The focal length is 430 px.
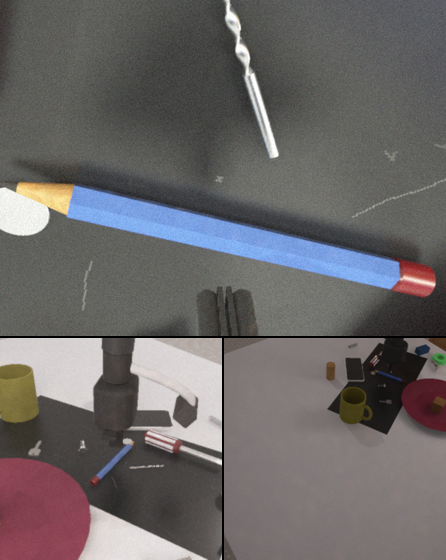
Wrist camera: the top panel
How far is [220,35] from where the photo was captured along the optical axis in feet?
0.33

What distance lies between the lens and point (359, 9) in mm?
101

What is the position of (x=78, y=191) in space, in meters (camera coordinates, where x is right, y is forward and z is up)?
(-0.040, 0.116, -0.007)

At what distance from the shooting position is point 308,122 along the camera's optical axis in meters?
0.12

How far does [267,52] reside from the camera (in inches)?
4.14

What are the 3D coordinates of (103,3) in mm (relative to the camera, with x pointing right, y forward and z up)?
(-27, 95, 36)

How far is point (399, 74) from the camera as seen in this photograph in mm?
112

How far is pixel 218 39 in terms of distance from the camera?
0.10 metres

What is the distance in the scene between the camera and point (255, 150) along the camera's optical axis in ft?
0.40

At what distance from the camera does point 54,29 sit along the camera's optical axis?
0.10 metres

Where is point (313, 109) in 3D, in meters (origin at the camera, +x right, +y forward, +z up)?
(0.023, 0.115, 0.015)

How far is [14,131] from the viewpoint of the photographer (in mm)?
111
